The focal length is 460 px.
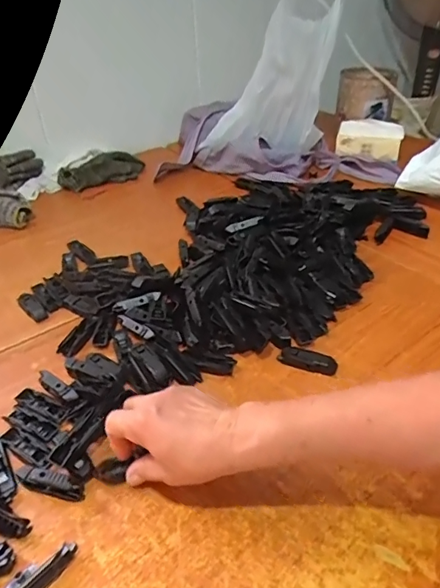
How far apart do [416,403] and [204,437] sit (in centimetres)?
16.0

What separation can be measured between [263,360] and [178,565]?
0.24 m

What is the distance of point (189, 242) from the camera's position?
2.411ft

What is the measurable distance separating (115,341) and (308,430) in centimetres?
29.9

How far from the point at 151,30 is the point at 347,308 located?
86.2 centimetres

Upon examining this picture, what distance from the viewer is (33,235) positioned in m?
0.80

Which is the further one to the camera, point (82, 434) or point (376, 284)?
point (376, 284)

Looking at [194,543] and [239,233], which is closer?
[194,543]

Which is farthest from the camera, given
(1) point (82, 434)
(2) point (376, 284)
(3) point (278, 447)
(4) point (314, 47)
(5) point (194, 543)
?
(4) point (314, 47)

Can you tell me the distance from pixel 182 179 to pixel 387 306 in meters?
0.54

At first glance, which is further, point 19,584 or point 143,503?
point 143,503

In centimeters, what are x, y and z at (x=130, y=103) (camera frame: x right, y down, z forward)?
(-23.4, -50.2, 120.4)

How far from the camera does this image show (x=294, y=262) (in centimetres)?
65.8

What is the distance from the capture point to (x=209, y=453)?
356 mm

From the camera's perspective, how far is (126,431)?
0.38m

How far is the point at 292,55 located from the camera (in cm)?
85.7

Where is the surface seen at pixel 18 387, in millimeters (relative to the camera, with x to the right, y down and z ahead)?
(-231, 107, 524)

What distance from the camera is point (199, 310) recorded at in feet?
1.84

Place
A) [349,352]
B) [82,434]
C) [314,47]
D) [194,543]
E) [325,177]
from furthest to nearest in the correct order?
[325,177]
[314,47]
[349,352]
[82,434]
[194,543]

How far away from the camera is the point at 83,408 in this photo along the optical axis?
48.6 centimetres

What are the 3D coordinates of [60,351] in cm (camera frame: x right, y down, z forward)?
(-19.6, 7.1, 56.1)

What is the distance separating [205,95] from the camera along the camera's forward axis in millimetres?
1155

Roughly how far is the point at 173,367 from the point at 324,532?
0.731 feet
